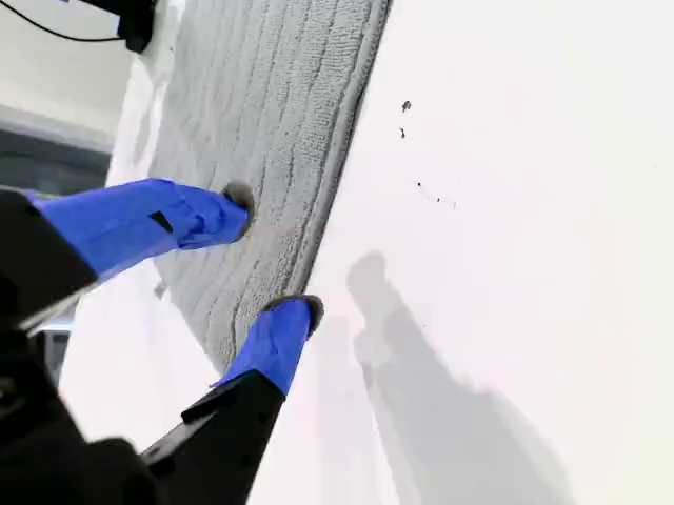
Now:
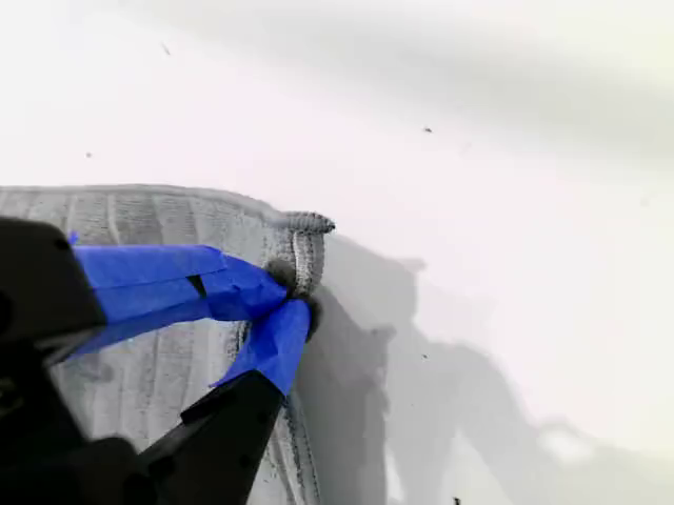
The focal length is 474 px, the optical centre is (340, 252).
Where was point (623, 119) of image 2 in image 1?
out of view
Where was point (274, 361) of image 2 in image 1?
on the gripper
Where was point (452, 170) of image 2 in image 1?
out of view
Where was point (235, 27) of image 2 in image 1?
out of view
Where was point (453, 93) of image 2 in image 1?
out of view
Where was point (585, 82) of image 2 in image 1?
out of view
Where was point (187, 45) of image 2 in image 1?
out of view
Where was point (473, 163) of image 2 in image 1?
out of view
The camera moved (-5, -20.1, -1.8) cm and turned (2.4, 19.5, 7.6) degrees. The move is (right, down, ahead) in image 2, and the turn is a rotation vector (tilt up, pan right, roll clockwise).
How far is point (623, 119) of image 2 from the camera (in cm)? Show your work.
Match in image 1: out of view, so can't triangulate
Depth ≈ 15.2 cm
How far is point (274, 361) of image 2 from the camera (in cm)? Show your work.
Match in image 1: it moves with the camera, so can't triangulate
Depth ≈ 10.8 cm
